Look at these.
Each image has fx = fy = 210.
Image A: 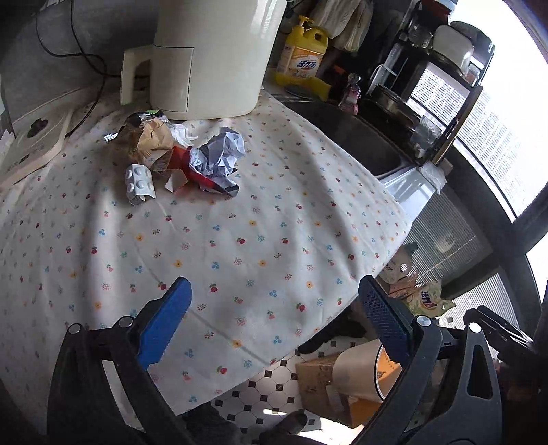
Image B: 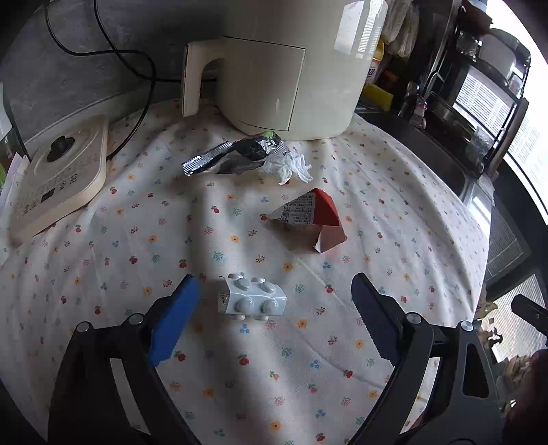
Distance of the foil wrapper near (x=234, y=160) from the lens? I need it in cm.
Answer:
I'd say 17.6 cm.
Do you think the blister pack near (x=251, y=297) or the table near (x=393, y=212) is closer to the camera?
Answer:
The blister pack, I think.
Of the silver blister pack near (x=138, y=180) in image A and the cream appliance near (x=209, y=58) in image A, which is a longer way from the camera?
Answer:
Probably the cream appliance.
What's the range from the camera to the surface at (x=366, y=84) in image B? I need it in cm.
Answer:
Roughly 48.9 cm.
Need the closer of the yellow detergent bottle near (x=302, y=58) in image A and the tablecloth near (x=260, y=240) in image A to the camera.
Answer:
It looks like the tablecloth is nearer.
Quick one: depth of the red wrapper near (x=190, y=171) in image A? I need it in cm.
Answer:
Looks like 20.0 cm.
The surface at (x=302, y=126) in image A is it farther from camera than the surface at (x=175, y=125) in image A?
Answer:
Yes.
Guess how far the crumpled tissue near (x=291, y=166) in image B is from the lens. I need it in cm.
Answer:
20.7 cm from the camera.
